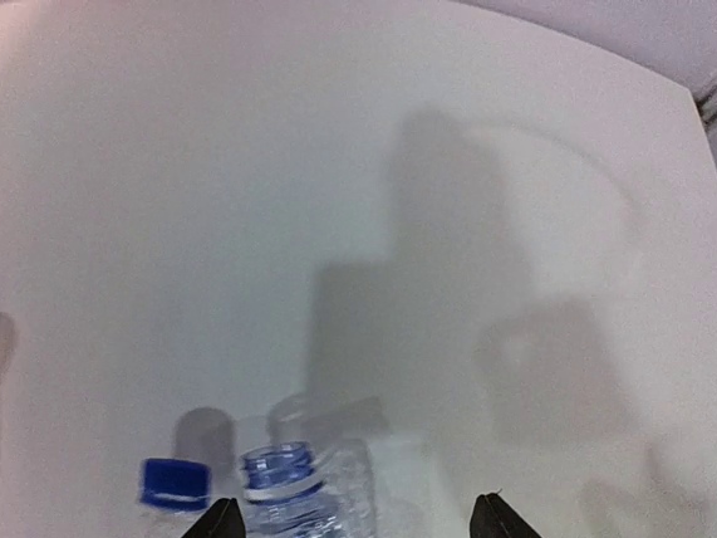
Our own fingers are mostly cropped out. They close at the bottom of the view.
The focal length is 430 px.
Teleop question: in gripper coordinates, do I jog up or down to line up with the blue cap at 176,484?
Down.
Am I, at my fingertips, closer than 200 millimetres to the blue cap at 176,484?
Yes.
